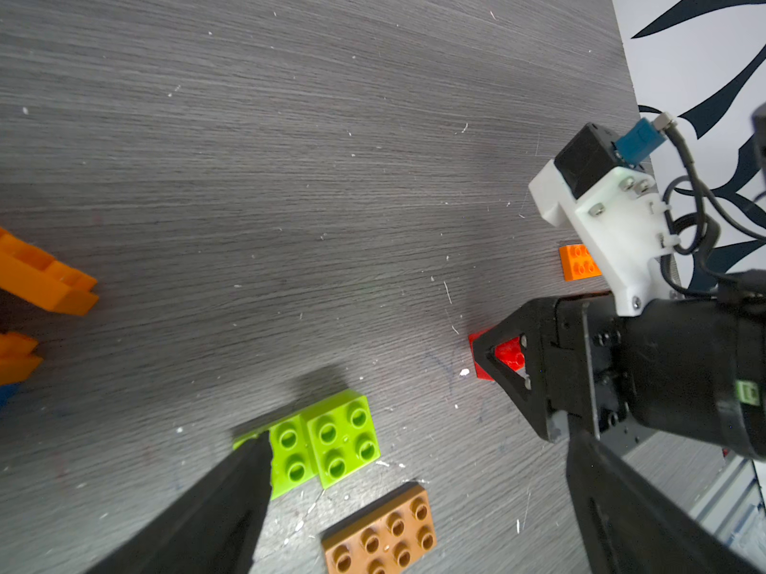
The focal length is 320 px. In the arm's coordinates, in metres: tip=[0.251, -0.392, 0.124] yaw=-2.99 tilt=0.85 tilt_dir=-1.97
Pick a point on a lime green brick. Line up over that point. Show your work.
Lime green brick: at (339, 442)
Spot straight below the gripper: (333, 418)
Error right in the picture ≈ 0.003 m
Error up in the picture ≈ -0.011 m
Picture right, in the arm's axes = (cos(yaw), sin(yaw)) = (cos(-2.99), sin(-2.99)) = (-0.989, -0.151)
Picture up, in the arm's axes = (-sin(yaw), cos(yaw)) = (0.151, -0.989)
Move = error right × picture right + error up × picture up = 0.003 × (-0.989, -0.151) + (-0.011) × (0.151, -0.989) = (-0.005, 0.010) m
New position = tip + move = (0.251, -0.392) + (-0.005, 0.010) = (0.246, -0.382) m
Distance to move = √((-0.005)² + 0.010²) = 0.011 m
Lined up before moving (within 0.02 m)? 0.011 < 0.02, so yes
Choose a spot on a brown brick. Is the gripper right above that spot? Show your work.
Brown brick: at (384, 532)
Spot straight below the gripper: (333, 418)
Error right in the picture ≈ 0.039 m
Error up in the picture ≈ -0.063 m
Picture right, in the arm's axes = (cos(yaw), sin(yaw)) = (cos(-2.99), sin(-2.99)) = (-0.989, -0.151)
Picture up, in the arm's axes = (-sin(yaw), cos(yaw)) = (0.151, -0.989)
Move = error right × picture right + error up × picture up = 0.039 × (-0.989, -0.151) + (-0.063) × (0.151, -0.989) = (-0.048, 0.056) m
New position = tip + move = (0.251, -0.392) + (-0.048, 0.056) = (0.203, -0.336) m
Distance to move = √((-0.048)² + 0.056²) = 0.074 m
Lined up (within 0.02 m)? 0.074 ≥ 0.02, so no
